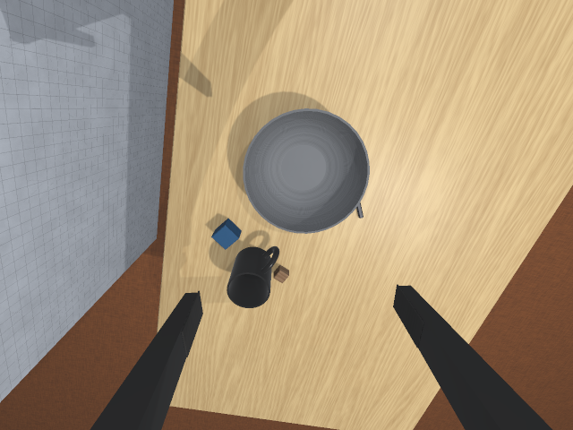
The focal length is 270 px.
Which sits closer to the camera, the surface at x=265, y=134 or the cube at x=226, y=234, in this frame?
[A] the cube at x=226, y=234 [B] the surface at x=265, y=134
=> B
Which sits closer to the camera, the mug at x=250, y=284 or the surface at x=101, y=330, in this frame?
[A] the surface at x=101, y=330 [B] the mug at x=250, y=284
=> B
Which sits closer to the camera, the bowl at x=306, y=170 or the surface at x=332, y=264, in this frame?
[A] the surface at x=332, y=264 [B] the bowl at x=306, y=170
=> B
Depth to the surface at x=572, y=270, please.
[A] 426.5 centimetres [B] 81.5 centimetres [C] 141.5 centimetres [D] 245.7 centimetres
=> C
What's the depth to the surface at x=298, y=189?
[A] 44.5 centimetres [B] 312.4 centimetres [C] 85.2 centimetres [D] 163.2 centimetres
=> A
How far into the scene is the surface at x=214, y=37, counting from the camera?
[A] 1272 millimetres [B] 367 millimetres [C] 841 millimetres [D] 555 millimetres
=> B
